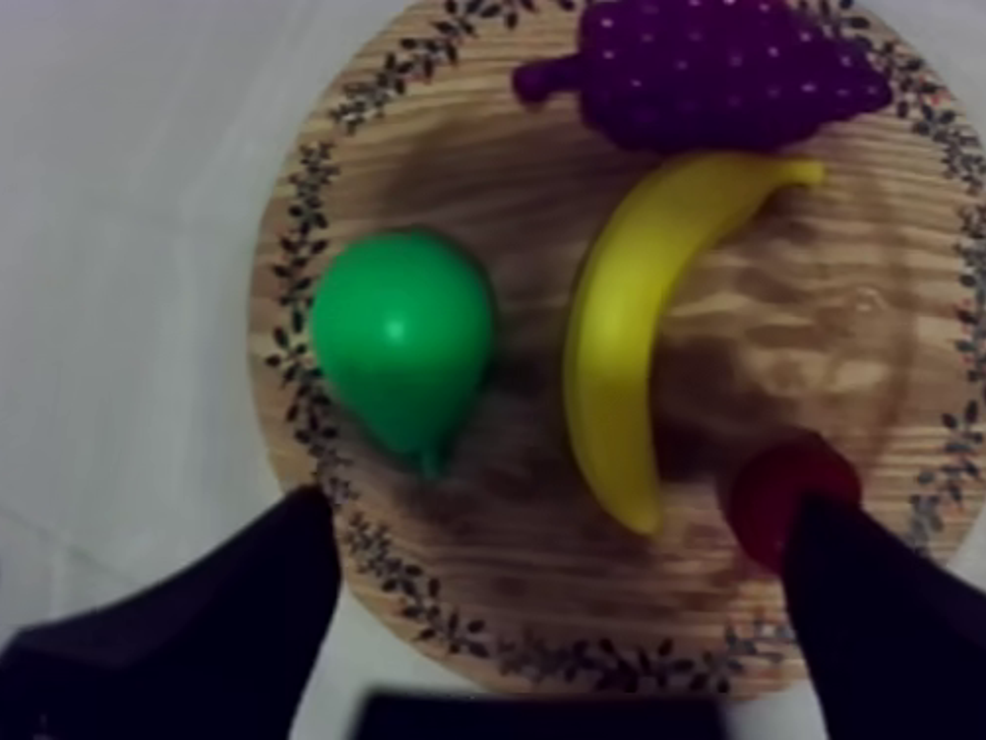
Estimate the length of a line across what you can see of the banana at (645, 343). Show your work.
Actual size ~ 12.2 cm
Opposite edges: (585, 473), (735, 154)
Size in the image = sqrt((735 - 585)**2 + (473 - 154)**2) = 353 px
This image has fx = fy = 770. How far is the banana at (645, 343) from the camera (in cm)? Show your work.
Distance = focal length * actual size / size in the image = 770 * 12.2 / 353 = 26.6 cm
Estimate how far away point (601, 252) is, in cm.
25.1
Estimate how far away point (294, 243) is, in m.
0.288
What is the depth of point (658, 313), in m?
0.252
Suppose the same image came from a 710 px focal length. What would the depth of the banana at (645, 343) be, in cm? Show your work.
Distance = focal length * actual size / size in the image = 710 * 12.2 / 353 = 24.5 cm
